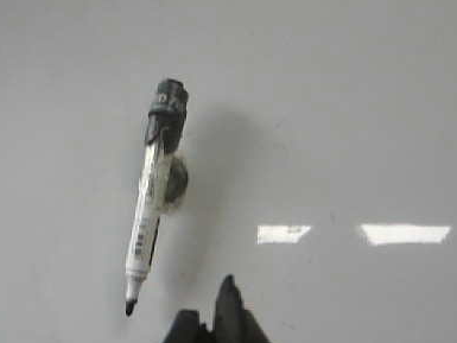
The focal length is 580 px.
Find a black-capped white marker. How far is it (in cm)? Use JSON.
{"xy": [148, 209], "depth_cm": 33.6}
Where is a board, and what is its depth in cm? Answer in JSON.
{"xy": [430, 102], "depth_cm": 36.5}
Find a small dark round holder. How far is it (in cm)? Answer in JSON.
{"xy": [176, 184], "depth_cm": 35.0}
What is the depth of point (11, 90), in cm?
37.3
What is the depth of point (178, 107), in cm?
33.8
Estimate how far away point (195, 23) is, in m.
0.375
